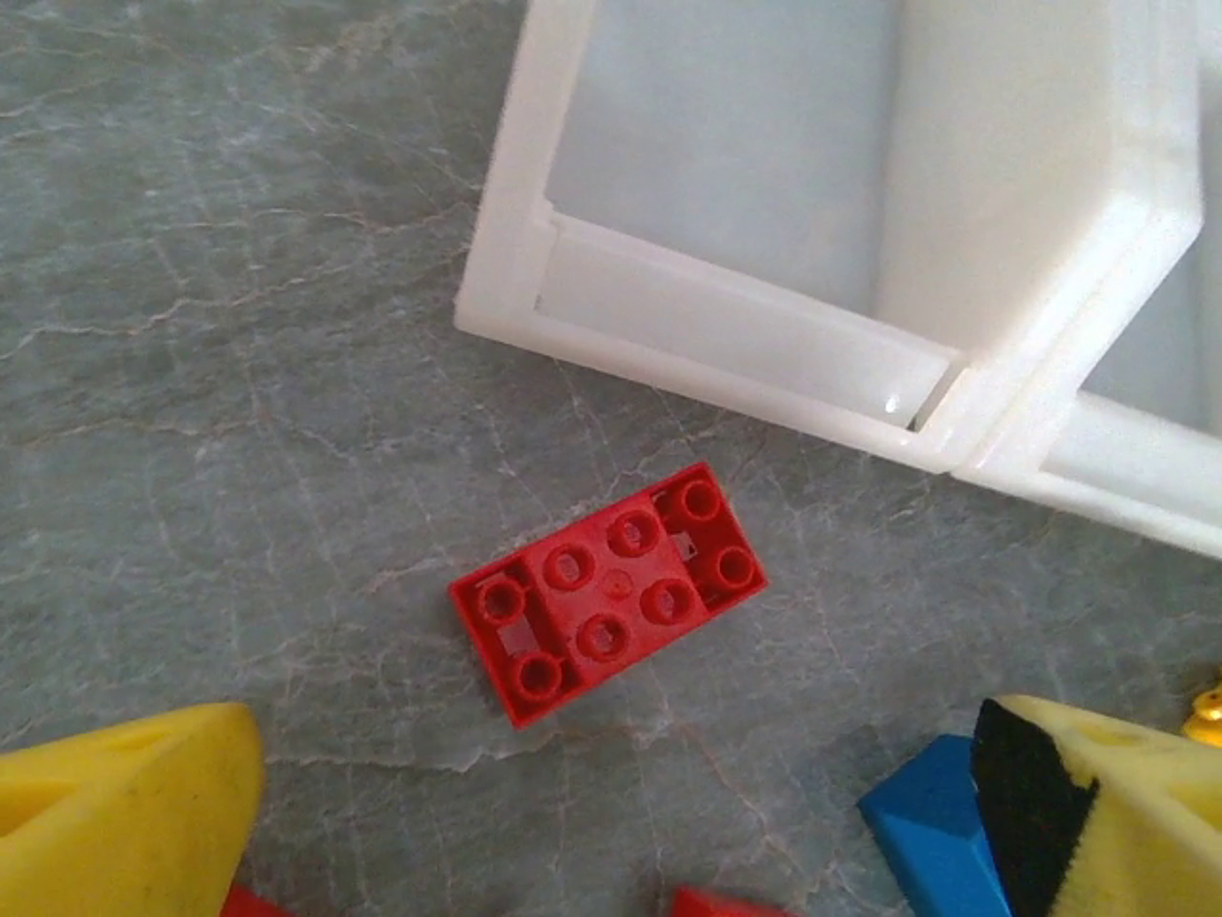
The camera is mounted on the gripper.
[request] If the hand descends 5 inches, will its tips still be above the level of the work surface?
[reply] No.
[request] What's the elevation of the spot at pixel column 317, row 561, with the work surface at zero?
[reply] 0 inches.
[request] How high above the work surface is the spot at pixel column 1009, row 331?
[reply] 2 inches.
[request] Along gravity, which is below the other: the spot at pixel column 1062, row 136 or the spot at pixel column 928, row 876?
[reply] The spot at pixel column 928, row 876.
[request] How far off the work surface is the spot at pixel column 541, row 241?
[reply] 2 inches.
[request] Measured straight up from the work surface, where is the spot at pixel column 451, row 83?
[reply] 0 inches.
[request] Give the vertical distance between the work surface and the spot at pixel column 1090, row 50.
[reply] 3 inches.
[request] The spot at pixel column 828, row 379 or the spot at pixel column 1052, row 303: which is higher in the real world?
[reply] The spot at pixel column 1052, row 303.
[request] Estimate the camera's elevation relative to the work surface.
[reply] 7 inches.
